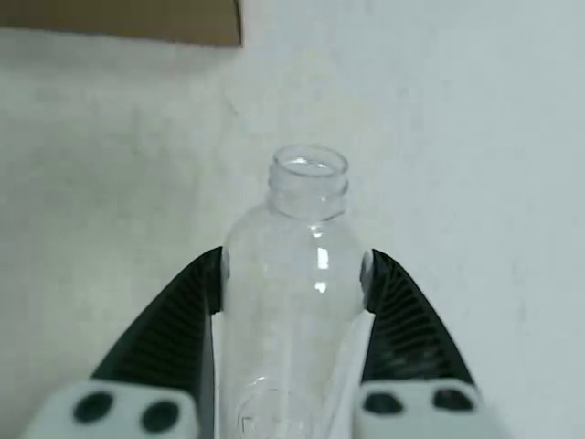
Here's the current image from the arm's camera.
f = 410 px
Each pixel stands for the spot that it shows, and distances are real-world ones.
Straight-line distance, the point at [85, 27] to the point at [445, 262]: 26 centimeters.
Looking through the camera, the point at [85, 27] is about 25 centimeters away.
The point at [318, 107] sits 26 centimeters from the camera.
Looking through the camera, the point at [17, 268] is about 24 centimeters away.
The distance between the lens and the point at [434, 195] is 27 centimeters.
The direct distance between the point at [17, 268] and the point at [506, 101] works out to 32 centimeters.
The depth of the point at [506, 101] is 27 centimeters.
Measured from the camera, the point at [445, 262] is 26 centimeters away.
